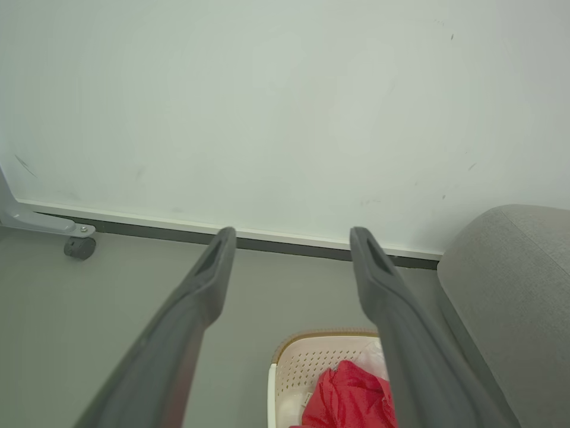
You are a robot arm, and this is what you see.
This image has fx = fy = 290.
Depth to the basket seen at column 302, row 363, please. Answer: 487 millimetres
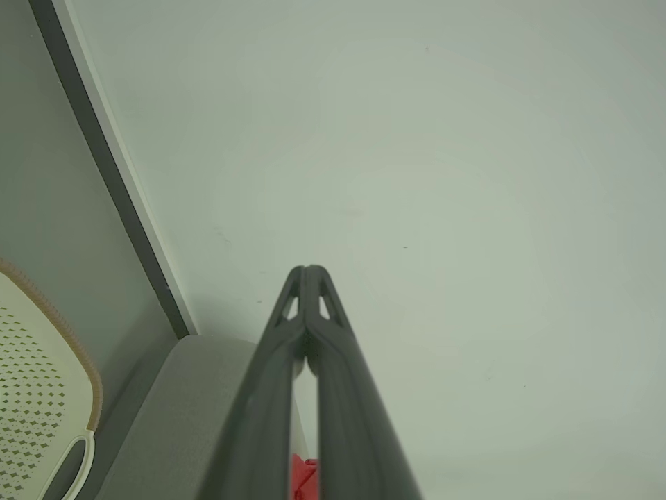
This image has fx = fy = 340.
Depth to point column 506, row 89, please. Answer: 525 millimetres
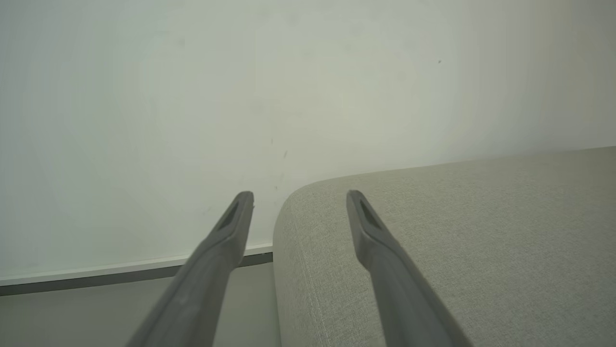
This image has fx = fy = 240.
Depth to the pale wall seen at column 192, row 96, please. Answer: 476 millimetres
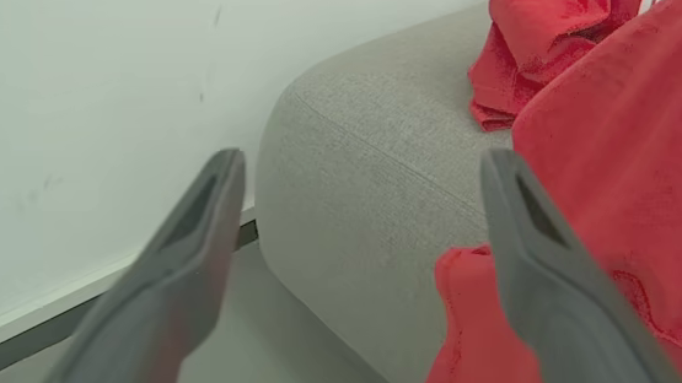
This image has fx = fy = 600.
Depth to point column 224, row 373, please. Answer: 694 millimetres
